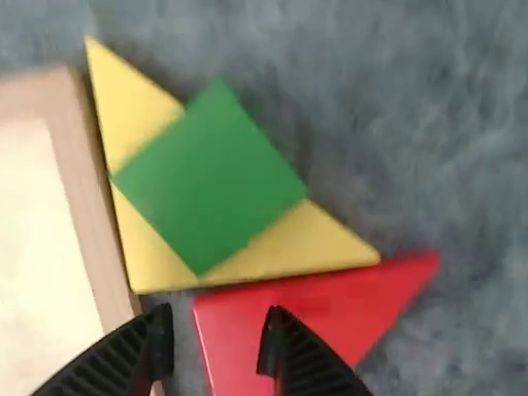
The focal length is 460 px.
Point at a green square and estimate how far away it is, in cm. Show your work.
Location: (210, 183)
Edges: (153, 227), (264, 136)
Span in the image = sqrt((264 - 153)^2 + (227 - 136)^2) = 144 px
Actual span ≈ 3.6 cm
Distance = focal length * actual span / span in the image = 460 * 3.6 / 144 = 11.5 cm
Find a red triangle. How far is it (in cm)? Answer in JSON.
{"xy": [350, 306], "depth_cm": 13.0}
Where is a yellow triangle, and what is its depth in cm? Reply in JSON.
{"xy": [306, 241], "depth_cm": 12.6}
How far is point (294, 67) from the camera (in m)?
0.123
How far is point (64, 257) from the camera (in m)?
0.139
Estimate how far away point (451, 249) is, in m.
0.130
